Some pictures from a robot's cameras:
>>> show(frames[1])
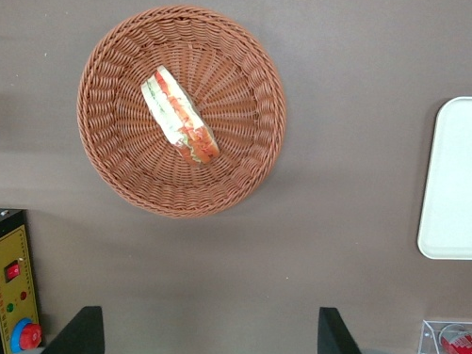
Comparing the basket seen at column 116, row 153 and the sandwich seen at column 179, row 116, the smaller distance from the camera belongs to the sandwich.
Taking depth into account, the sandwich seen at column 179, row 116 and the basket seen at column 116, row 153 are 15.8 centimetres apart.
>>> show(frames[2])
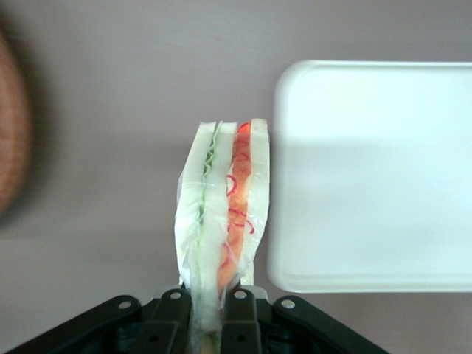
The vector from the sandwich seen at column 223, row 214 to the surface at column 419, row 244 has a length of 31.4 centimetres.
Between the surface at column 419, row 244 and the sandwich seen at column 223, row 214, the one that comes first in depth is the sandwich seen at column 223, row 214.
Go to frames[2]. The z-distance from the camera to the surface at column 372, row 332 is 38.3 centimetres.
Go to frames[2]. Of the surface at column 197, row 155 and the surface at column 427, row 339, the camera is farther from the surface at column 427, row 339.
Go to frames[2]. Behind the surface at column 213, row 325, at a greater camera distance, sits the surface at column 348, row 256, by 23.0 centimetres.
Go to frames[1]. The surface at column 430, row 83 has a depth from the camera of 55.1 centimetres.
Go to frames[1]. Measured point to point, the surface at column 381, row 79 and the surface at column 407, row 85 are 4.1 centimetres apart.
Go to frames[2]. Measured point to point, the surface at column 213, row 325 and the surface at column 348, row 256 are 27.4 centimetres apart.
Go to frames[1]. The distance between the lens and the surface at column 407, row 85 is 55.3 centimetres.
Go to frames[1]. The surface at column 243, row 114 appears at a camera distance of 56.1 centimetres.
